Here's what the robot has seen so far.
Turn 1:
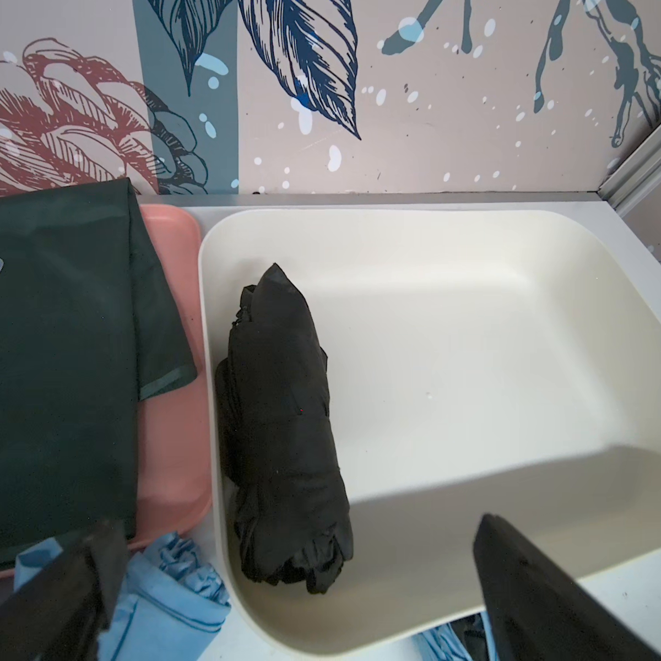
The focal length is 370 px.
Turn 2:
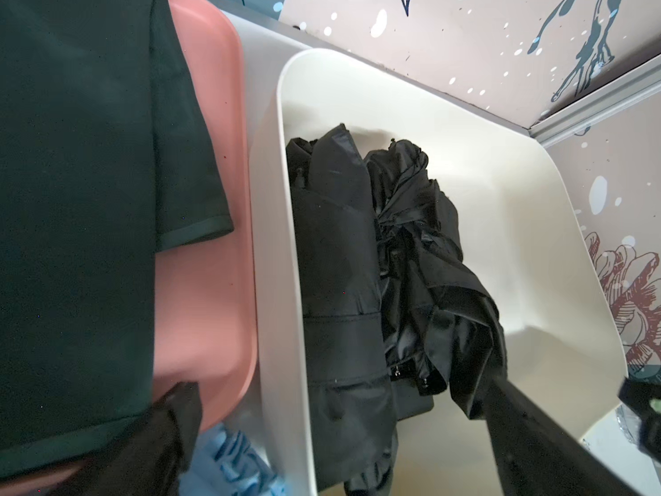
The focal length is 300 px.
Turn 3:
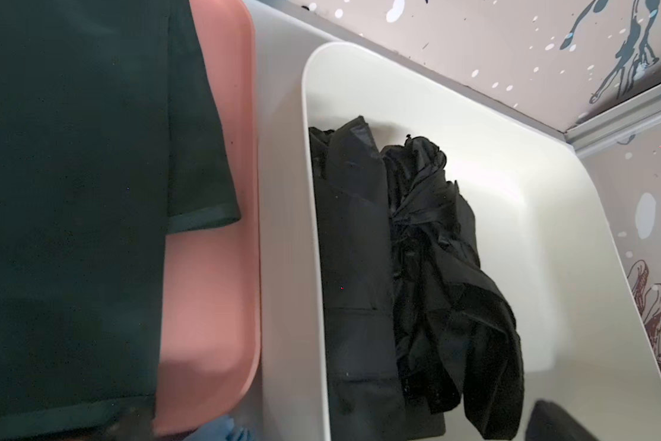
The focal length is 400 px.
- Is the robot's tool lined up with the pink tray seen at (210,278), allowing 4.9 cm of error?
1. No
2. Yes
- 1
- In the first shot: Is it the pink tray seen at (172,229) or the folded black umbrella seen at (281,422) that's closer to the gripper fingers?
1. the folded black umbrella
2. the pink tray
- 1
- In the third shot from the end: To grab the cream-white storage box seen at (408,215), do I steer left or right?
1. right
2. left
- 1
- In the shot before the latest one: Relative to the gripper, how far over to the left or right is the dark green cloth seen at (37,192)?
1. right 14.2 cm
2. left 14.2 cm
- 2
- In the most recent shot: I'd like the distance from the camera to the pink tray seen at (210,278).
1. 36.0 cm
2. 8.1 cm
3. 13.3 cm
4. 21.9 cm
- 4
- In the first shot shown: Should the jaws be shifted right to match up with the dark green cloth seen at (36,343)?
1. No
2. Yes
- 1
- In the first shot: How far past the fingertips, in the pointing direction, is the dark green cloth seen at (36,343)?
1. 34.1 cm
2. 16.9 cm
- 2
